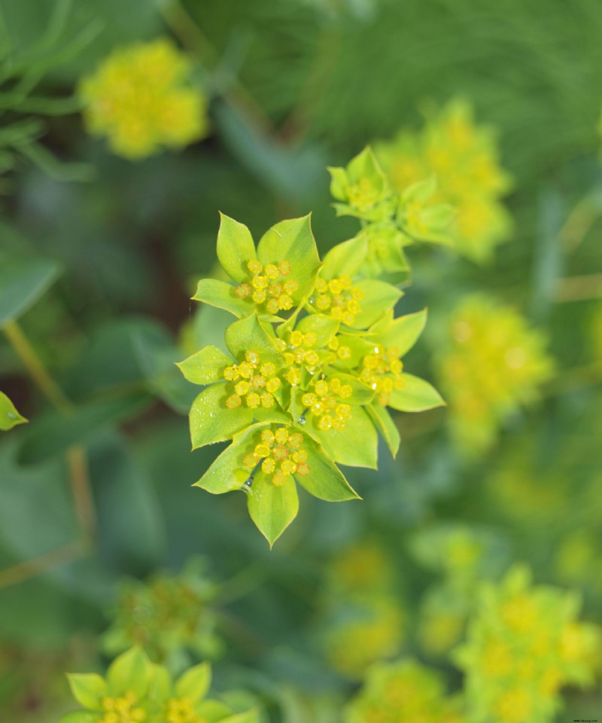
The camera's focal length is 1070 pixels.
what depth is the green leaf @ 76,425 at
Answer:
20 centimeters or so.
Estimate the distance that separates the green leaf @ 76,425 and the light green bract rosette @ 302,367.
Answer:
Looks like 6 centimeters.
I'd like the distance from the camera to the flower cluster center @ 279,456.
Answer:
I'd say 15 centimeters.
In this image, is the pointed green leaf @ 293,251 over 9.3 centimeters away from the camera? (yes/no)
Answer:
yes
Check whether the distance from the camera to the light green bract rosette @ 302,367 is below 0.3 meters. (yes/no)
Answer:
yes
